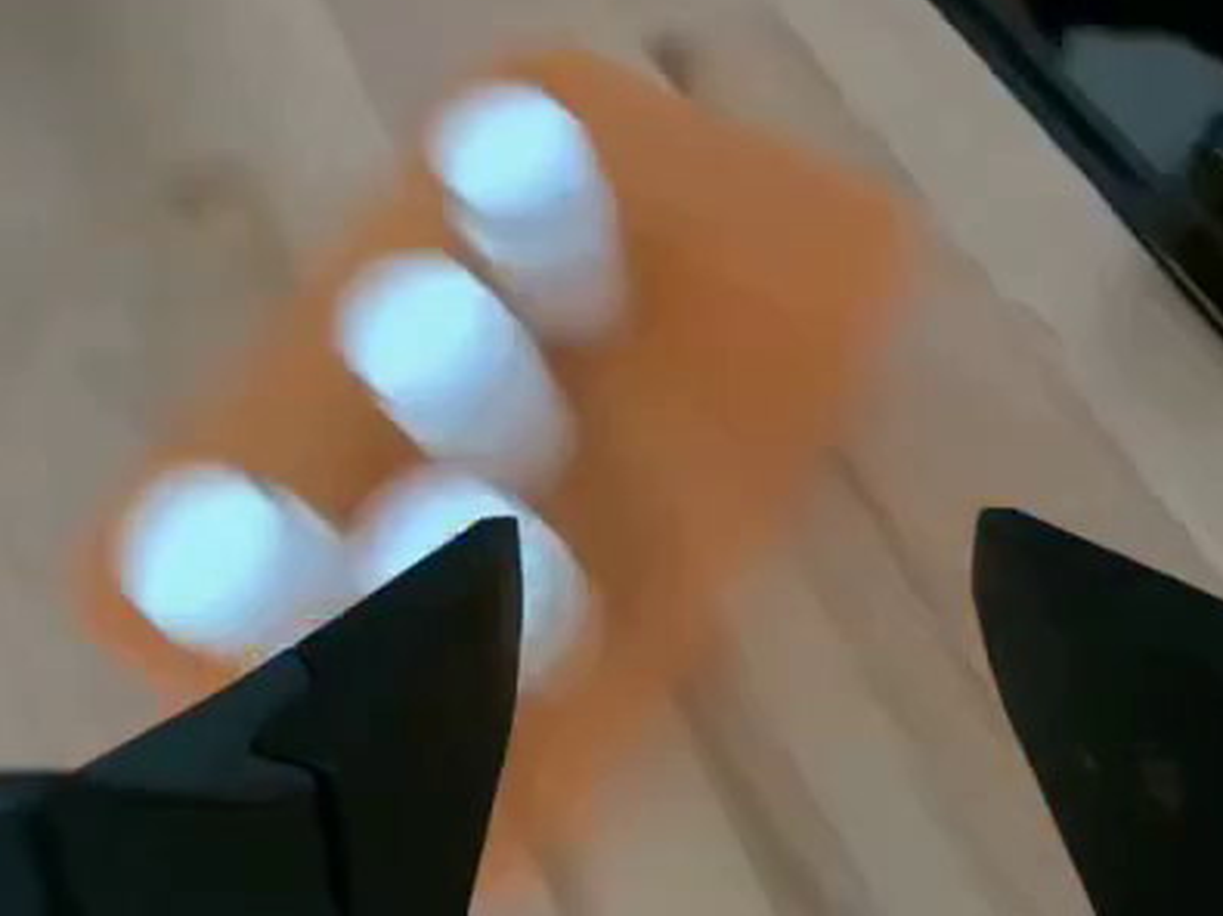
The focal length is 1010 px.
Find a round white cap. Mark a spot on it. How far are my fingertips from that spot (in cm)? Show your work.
Where the fingertips would meet: pixel (742, 546), depth ~ 11.0 cm
Round white cap: pixel (224, 540), depth ~ 21.2 cm
Forward = object depth - fingertip depth = 21.2 - 11.0 = 10.2 cm
Right of the fingertips ~ -10.0 cm
Down from the fingertips ~ 1.7 cm
Total distance = sqrt(forward**2 + right**2 + down**2) = sqrt(10.2**2 + (-10.0)**2 + 1.7**2) = 14.4 cm
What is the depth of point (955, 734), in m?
0.24
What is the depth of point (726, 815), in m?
0.24
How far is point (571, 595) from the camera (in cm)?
24.0
